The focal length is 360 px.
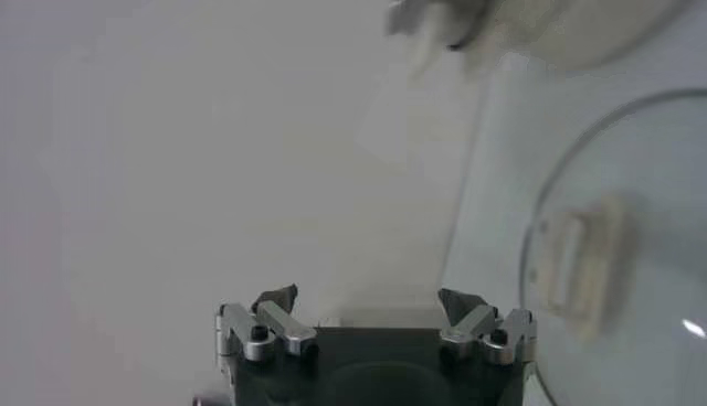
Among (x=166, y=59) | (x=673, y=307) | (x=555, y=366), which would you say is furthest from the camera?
(x=166, y=59)

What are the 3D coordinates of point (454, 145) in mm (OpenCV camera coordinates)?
(188, -113, 688)

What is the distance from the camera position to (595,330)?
1.044 feet

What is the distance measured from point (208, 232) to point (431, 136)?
0.465m

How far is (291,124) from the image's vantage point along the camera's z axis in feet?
2.209

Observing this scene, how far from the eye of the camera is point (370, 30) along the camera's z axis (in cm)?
65.2

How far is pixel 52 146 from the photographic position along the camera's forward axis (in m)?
0.663

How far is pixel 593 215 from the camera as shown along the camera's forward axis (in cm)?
33.1

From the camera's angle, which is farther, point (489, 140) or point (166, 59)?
point (166, 59)

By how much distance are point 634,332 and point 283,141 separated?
0.573 metres

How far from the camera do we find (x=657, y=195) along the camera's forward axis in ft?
0.890

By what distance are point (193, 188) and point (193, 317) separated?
10.30 inches

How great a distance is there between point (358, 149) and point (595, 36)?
1.361 feet

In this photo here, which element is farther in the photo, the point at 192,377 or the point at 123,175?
the point at 192,377

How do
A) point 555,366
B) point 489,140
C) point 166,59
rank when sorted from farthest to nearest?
point 166,59 > point 489,140 > point 555,366

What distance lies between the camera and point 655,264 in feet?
0.882

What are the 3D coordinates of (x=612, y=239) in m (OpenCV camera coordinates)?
(0.221, 0.030, 0.309)

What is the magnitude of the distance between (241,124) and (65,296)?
0.497 meters

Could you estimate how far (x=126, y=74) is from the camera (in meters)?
0.650

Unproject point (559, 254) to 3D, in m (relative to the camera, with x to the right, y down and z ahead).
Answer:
(0.212, 0.052, 0.375)

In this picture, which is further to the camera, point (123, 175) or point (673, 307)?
point (123, 175)

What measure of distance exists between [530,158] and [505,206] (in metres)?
0.078

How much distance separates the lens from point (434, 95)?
674 millimetres
